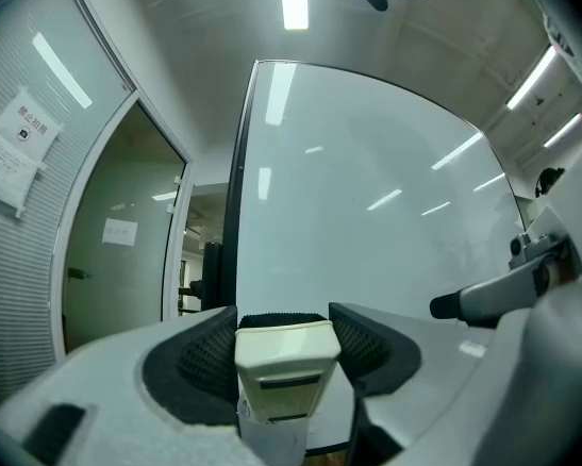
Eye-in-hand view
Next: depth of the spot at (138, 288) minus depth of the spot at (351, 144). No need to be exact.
657 millimetres.
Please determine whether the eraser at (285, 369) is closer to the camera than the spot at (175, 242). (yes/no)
Yes.
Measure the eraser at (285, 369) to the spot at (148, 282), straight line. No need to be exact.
1576 millimetres.
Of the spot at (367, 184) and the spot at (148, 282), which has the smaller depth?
The spot at (367, 184).
